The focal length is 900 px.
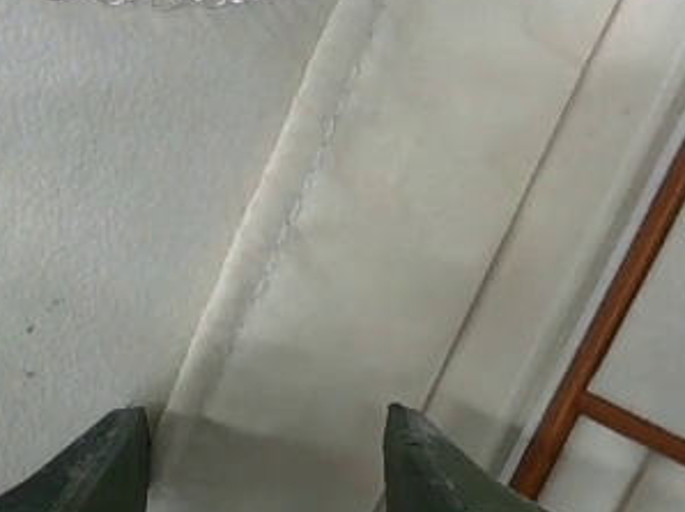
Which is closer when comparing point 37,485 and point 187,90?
point 37,485

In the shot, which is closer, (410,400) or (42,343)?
(42,343)

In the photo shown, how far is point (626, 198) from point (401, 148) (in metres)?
0.039

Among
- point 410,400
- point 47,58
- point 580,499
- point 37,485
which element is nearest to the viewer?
point 37,485

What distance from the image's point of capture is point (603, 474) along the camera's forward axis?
14.6 cm

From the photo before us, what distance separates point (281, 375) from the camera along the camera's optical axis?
0.154 meters

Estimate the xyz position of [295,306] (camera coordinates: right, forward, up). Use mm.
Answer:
(-8, 152, -9)

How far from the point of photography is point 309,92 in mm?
144

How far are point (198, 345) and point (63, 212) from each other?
0.103 feet

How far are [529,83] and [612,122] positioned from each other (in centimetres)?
1.6

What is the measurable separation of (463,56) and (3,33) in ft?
0.243

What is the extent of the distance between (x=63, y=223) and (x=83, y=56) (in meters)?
0.025

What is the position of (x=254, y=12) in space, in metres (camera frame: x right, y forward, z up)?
(-0.014, 0.139, 0.037)

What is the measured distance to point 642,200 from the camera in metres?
0.153

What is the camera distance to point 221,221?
145 mm

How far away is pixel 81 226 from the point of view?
0.440 ft

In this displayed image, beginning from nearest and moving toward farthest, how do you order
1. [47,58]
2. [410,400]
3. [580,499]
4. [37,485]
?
[37,485] → [47,58] → [580,499] → [410,400]

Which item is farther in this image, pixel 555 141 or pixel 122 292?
pixel 555 141

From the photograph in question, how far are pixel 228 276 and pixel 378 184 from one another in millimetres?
30

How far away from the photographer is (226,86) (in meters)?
0.140

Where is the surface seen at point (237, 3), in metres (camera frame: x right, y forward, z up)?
(-0.016, 0.137, 0.038)

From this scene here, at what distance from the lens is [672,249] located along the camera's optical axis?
14.8 cm

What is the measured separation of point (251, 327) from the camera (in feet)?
0.489
